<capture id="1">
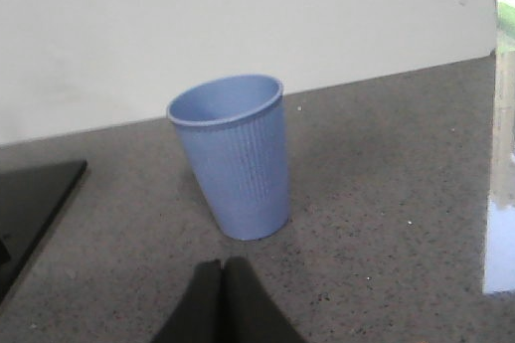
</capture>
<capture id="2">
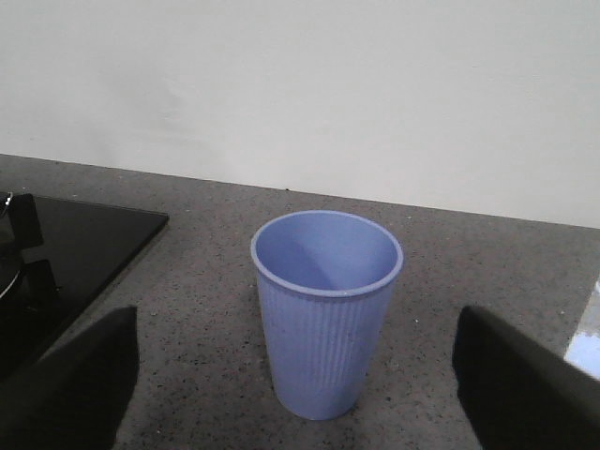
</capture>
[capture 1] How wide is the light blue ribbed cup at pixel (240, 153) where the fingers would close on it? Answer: Something like 67 millimeters.
